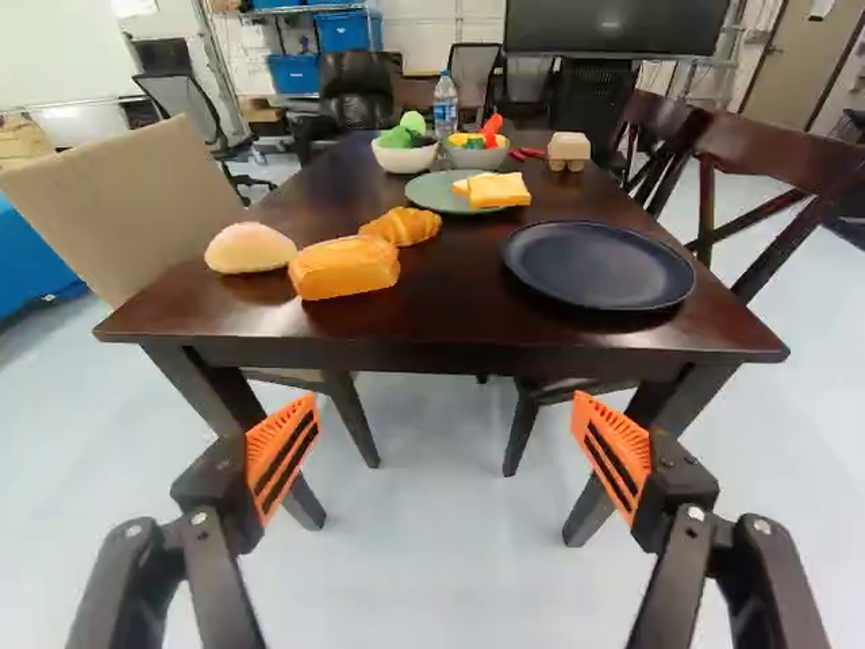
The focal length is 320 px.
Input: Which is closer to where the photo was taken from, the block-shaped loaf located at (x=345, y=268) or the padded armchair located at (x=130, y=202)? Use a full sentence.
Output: The block-shaped loaf located at (x=345, y=268) and the padded armchair located at (x=130, y=202) differ in depth, and the closer of them is the block-shaped loaf.
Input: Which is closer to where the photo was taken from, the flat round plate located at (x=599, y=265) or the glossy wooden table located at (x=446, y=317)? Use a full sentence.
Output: The flat round plate located at (x=599, y=265) and the glossy wooden table located at (x=446, y=317) differ in depth, and the closer of them is the glossy wooden table.
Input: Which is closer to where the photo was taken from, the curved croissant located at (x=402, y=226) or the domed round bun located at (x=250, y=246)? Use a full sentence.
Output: The curved croissant located at (x=402, y=226) and the domed round bun located at (x=250, y=246) differ in depth, and the closer of them is the domed round bun.
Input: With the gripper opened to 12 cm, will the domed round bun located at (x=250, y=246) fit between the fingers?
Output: Yep
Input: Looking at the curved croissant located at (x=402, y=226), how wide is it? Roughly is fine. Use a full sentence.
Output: A grasp on the curved croissant located at (x=402, y=226) requires a jaw opening of about 7 cm.
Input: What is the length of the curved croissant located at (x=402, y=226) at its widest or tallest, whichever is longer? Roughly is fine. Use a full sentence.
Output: The maximum extent of the curved croissant located at (x=402, y=226) is roughly 13 cm.
